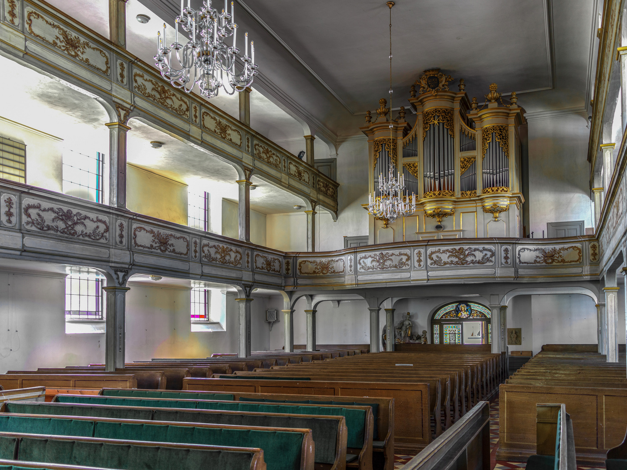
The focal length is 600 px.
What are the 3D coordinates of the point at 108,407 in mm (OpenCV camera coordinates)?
(-1710, 1434, 4972)

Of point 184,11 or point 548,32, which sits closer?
point 184,11

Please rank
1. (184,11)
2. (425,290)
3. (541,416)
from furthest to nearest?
(425,290) > (184,11) > (541,416)

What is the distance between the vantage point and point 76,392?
7.60m

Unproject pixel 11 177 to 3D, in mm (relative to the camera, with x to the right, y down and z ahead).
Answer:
(-6708, -1270, 13260)

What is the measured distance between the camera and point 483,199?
17.2 m

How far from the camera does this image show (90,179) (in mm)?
15738

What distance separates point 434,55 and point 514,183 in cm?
425

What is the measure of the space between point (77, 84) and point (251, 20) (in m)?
5.43

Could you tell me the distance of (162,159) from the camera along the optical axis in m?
15.9

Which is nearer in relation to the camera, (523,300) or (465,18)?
(465,18)

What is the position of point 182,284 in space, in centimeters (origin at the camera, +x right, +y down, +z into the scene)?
(-390, 148, 1772)

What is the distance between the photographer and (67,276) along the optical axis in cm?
1510

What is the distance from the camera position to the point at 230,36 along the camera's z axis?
14.5 metres

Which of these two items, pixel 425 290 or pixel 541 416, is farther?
pixel 425 290

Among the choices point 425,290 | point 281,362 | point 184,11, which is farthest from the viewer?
point 425,290

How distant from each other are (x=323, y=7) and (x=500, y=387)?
403 inches

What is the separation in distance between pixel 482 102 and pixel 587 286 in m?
7.39

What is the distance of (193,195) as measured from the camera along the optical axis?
19831mm

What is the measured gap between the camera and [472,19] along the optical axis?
1451 centimetres

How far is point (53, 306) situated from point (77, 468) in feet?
41.9

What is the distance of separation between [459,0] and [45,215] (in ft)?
33.1

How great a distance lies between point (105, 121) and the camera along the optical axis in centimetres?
1269
